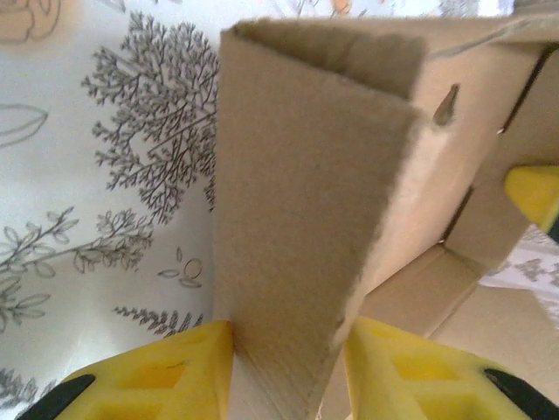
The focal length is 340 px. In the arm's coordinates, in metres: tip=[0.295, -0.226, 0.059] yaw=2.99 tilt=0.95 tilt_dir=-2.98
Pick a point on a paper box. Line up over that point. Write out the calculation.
Paper box: at (360, 170)
Going straight down, the gripper lands at: (189, 295)
Error right in the image ≈ -0.018 m, ignoring height (the point only appears right of the landing spot because of the viewpoint)
Error up in the image ≈ 0.047 m
Image right, in the arm's axes = (cos(yaw), sin(yaw)) = (cos(2.99), sin(2.99)) = (-0.989, 0.151)
Image up, in the arm's axes = (-sin(yaw), cos(yaw)) = (-0.151, -0.989)
Move = error right × image right + error up × image up = -0.018 × (-0.989, 0.151) + 0.047 × (-0.151, -0.989) = (0.011, -0.049) m
Goal = tip + move = (0.295, -0.226) + (0.011, -0.049) = (0.306, -0.275) m
Length of the move = √(0.011² + (-0.049)²) = 0.050 m
Lined up before moving (within 0.02 m)? 0.050 ≥ 0.02, so no
